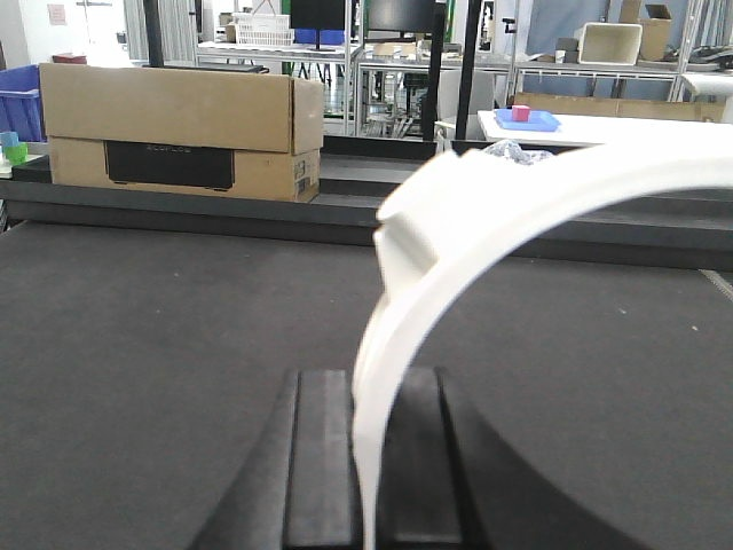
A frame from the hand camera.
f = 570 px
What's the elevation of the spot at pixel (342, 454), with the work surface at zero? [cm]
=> Approx. 35.0 cm
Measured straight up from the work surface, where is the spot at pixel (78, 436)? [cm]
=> Approx. 0.0 cm
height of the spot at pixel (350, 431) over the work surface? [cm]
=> Approx. 35.1 cm
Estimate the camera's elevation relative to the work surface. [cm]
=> Approx. 41.1 cm
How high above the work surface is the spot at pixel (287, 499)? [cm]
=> Approx. 35.0 cm
